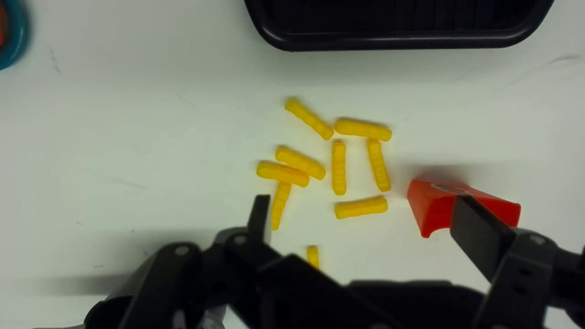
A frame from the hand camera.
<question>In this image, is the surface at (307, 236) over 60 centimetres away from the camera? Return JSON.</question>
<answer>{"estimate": false}</answer>
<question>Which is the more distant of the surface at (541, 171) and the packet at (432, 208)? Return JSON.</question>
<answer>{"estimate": "surface at (541, 171)"}</answer>
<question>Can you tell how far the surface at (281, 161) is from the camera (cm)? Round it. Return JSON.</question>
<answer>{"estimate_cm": 33}</answer>
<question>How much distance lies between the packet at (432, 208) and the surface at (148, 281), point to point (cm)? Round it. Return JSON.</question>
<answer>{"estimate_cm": 24}</answer>
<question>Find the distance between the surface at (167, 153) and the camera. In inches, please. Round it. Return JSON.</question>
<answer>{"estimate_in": 13}</answer>
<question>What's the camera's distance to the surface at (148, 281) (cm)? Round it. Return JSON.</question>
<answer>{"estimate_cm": 10}</answer>
